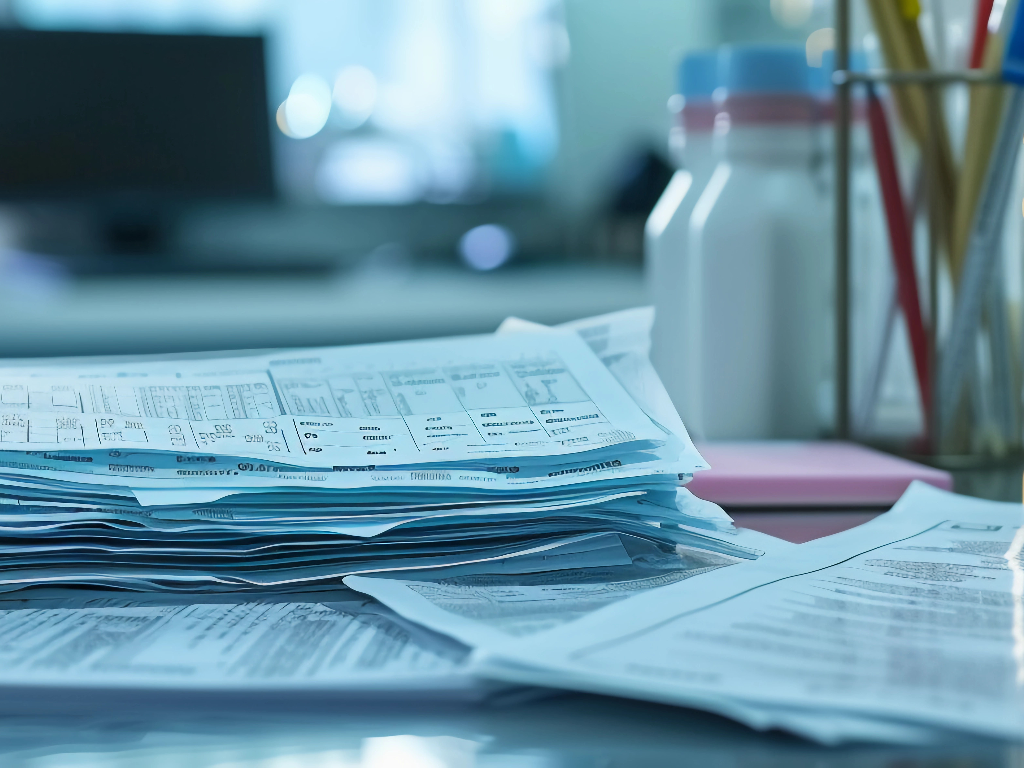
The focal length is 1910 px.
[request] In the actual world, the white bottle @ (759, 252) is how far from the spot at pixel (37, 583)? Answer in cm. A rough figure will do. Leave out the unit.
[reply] 28
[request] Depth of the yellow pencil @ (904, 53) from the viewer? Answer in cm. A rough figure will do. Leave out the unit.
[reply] 59
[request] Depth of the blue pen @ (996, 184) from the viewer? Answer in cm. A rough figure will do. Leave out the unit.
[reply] 57
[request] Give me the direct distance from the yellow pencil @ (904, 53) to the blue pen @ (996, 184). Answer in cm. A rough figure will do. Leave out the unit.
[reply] 5
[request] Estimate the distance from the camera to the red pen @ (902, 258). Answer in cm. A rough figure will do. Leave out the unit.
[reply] 59
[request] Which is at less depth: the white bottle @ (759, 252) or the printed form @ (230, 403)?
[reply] printed form
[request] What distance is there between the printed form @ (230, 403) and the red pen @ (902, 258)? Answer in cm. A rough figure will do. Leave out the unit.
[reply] 22
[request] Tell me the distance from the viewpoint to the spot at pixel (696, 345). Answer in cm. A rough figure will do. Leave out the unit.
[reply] 62
